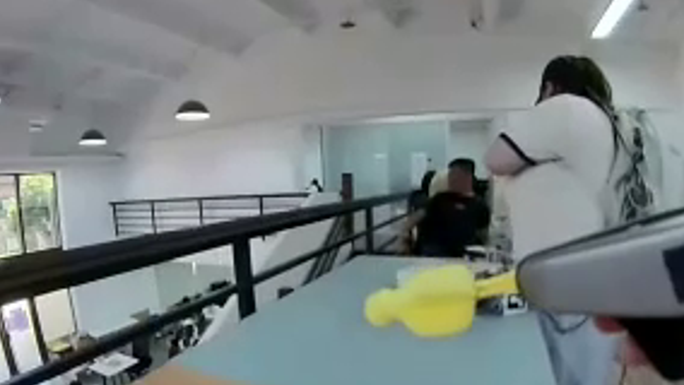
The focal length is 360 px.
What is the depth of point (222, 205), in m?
6.522
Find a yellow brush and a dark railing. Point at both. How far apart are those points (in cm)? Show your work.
Yellow brush: pixel (437, 301), depth: about 17.4 cm
Dark railing: pixel (152, 215), depth: about 680.0 cm
Gap across the image: about 483.3 cm
Depth gap = 680.0 - 17.4 = 662.6 cm
Distance = sqrt(gap across the image^2 + depth gap^2) = sqrt(483.3^2 + 662.6^2) = 820.1 cm
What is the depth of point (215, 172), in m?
6.462
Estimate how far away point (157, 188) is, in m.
6.761
